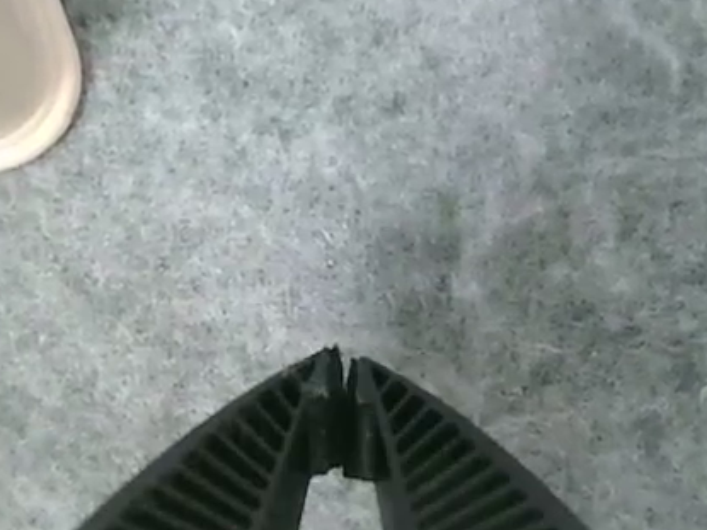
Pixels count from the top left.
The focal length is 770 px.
Prompt: What is the distance between the point at [242, 23] and the point at [443, 271], measured point to point?
Options: 109 millimeters | 36 millimeters | 63 millimeters
Response: 63 millimeters

Prompt: is the point at [336, 208] closer than 300 millimeters to the camera
Options: Yes | No
Response: Yes

Prompt: Can you tell how far the point at [462, 46] is from the camera?
Options: 38 millimeters | 75 millimeters | 149 millimeters | 19 millimeters
Response: 149 millimeters

Prompt: what is distance of the point at [605, 529] to the camera
Options: 95 millimeters | 147 millimeters
Response: 147 millimeters

Prompt: Based on this photo, what's the distance between the point at [336, 208] and the point at [605, 529]?
Options: 80 millimeters | 38 millimeters
Response: 80 millimeters

